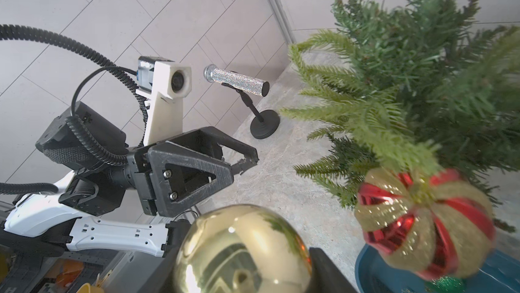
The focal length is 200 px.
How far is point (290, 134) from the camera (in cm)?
66.0
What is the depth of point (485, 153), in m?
0.183
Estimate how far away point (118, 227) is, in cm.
47.0
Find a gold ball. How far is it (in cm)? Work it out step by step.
Position in the image: (244, 265)
Edge pixels: (177, 258), (310, 258)
Span in pixels = 310 - 177 = 133 px
Actual span ≈ 5.2 cm
Depth = focal length * actual span / span in pixels = 200 * 5.2 / 133 = 7.8 cm
